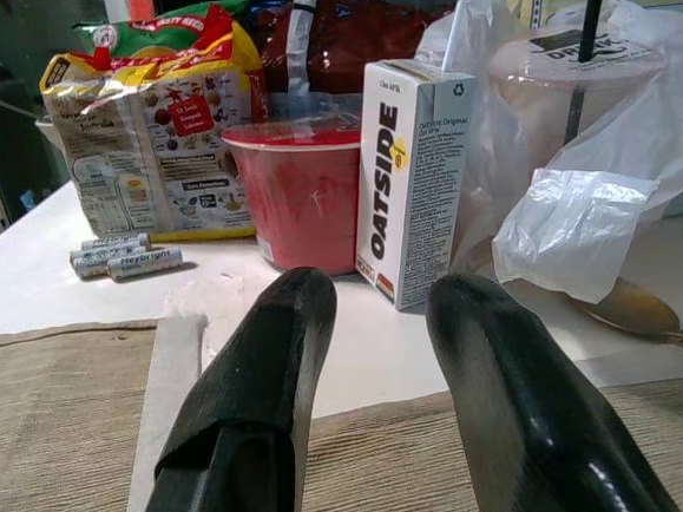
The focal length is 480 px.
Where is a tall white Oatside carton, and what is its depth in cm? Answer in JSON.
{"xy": [413, 176], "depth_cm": 22.3}
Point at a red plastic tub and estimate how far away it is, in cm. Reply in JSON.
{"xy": [303, 207], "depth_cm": 28.1}
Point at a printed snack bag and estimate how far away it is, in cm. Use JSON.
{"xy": [156, 142], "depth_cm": 34.0}
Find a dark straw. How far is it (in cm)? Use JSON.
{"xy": [592, 12], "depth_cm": 21.1}
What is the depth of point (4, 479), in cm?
16.8
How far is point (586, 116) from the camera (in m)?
0.218
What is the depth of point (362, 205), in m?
0.272
